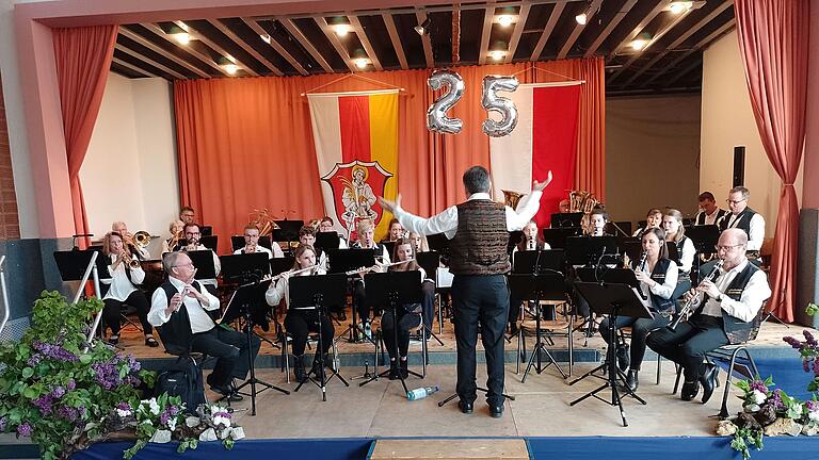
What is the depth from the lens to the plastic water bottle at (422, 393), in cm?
401.2
